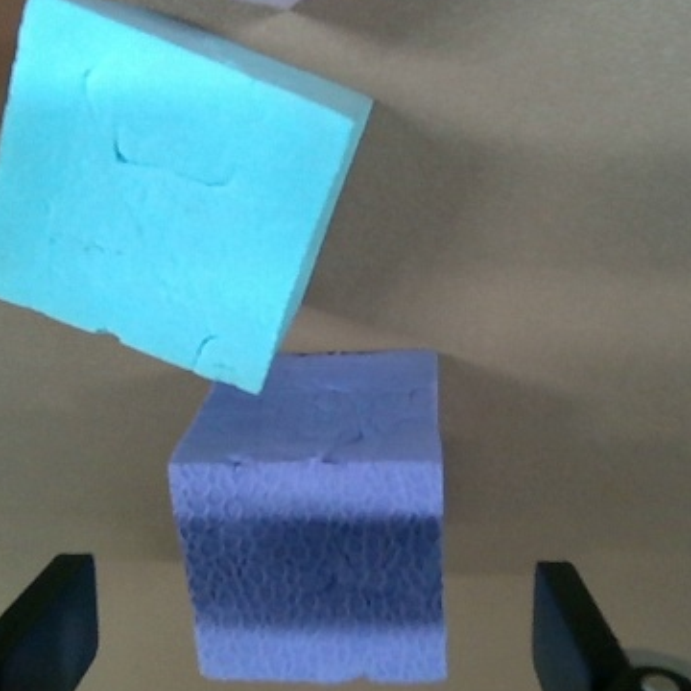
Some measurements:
**Question:** If this photo were printed on thin paper and viewed from the front, which side would the light blue block at (171, 166) be on, right or left?
**Answer:** left

**Question:** Which side of the light blue block at (171, 166), right or left in the image, would need padding to protect it from a sideways knock against the purple block at (304, 482)?
**Answer:** right

**Question:** Treating the picture as a map oriented with north at the top, which is further south: the light blue block at (171, 166) or the purple block at (304, 482)?
**Answer:** the purple block

